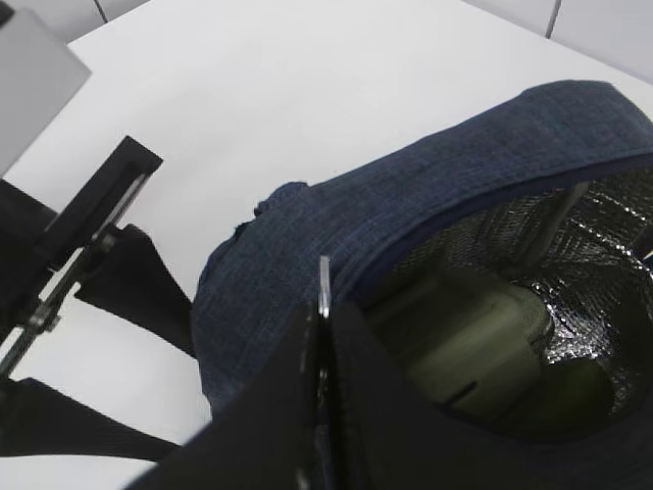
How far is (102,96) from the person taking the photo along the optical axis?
1.777ft

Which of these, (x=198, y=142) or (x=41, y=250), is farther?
(x=198, y=142)

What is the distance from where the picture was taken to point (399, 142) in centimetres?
45.8

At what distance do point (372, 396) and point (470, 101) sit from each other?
0.444 m

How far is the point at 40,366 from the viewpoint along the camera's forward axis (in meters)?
0.368

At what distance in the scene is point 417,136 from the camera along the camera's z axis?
0.460 meters

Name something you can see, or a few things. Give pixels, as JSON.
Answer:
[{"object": "lunch box", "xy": [480, 331]}]

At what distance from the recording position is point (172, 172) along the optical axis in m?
0.467

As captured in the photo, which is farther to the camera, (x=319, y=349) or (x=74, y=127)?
(x=74, y=127)

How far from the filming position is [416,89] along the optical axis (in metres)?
0.496

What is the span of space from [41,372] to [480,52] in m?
0.485

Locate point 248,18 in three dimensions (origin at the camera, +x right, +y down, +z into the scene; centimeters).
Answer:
(-9.5, -24.6, 59.6)

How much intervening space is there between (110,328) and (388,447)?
36.3 cm

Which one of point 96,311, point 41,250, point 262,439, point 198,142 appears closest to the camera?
point 262,439

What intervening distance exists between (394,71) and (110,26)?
1.186 feet

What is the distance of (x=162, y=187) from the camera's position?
45.7 cm

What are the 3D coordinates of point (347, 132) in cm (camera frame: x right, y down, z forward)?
(1.8, -8.9, 47.2)

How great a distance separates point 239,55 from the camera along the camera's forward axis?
55.8 cm
